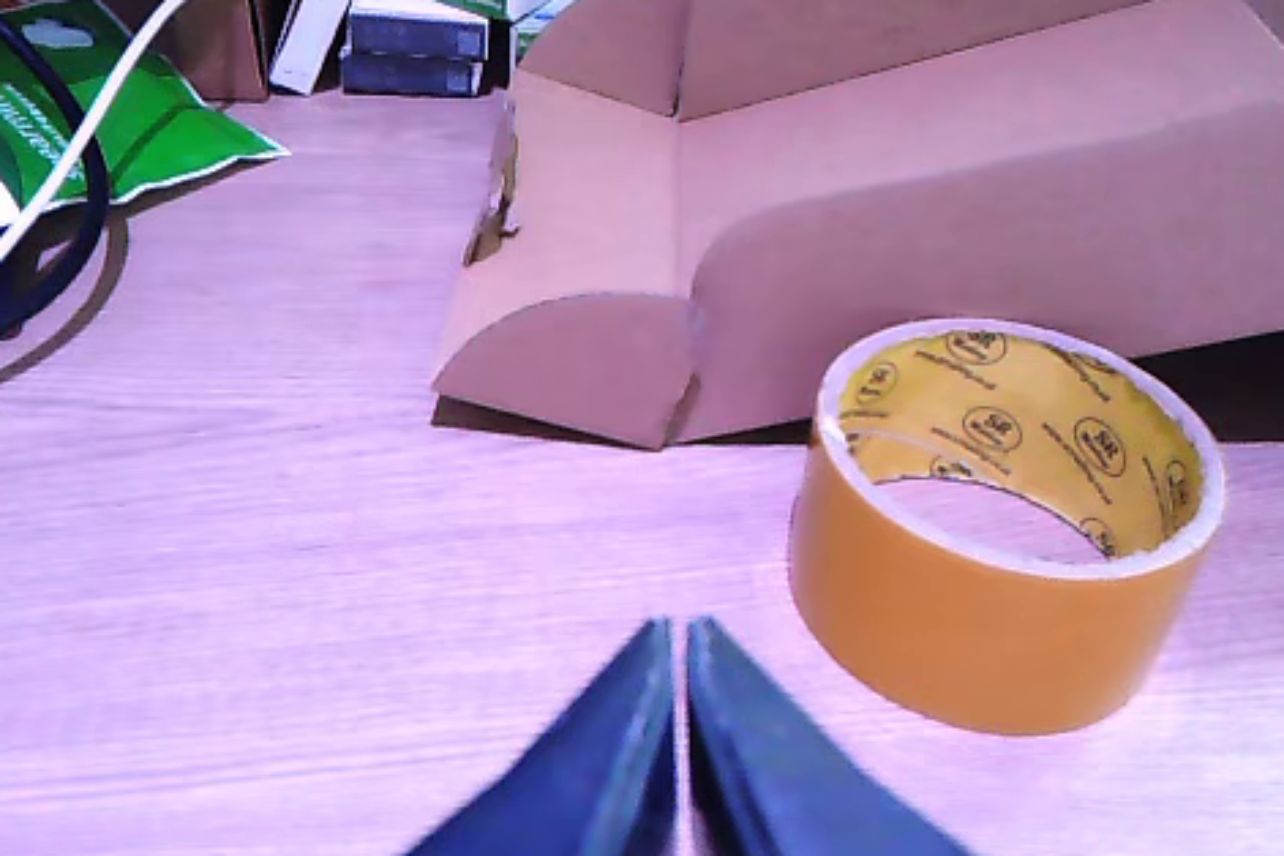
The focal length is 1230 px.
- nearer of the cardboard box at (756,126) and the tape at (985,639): The tape.
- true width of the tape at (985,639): 77 millimeters.
